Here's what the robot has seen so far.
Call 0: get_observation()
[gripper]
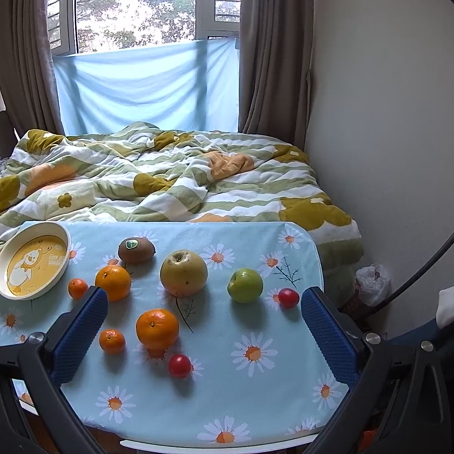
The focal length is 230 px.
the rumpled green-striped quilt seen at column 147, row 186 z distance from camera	833 mm.
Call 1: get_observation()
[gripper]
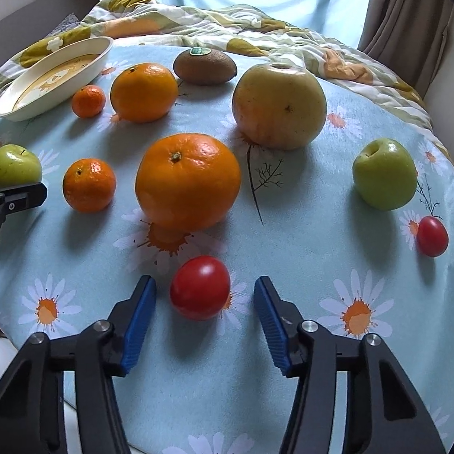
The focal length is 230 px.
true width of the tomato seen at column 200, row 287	29 mm.
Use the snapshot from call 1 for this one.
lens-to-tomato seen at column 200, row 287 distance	101 mm.
